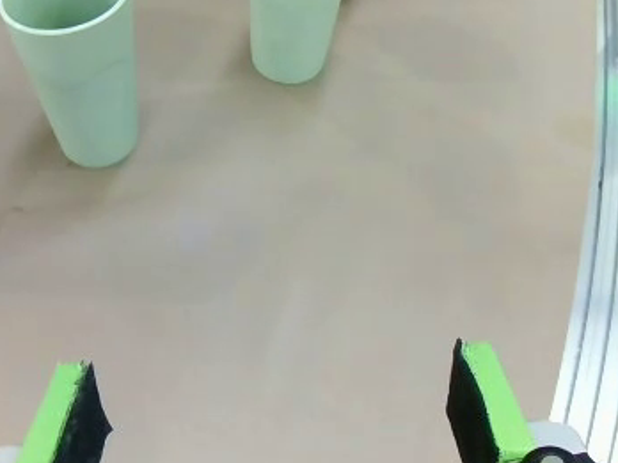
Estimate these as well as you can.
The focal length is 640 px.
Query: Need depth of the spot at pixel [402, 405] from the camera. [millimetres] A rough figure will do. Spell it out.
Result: four hundred twenty-seven millimetres
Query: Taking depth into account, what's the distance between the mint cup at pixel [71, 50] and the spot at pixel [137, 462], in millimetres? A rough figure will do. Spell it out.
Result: two hundred sixty-three millimetres
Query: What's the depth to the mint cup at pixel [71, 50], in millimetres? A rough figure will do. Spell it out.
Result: three hundred sixty-one millimetres
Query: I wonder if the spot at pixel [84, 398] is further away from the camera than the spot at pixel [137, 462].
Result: nope
